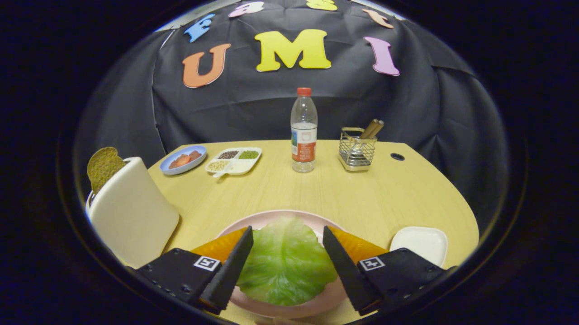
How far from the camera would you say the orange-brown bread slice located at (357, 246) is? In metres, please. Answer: 0.093
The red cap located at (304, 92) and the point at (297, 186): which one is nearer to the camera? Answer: red cap located at (304, 92)
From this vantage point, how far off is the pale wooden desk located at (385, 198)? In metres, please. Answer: 0.272
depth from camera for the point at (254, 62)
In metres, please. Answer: 0.506
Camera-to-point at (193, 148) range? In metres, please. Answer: 0.506
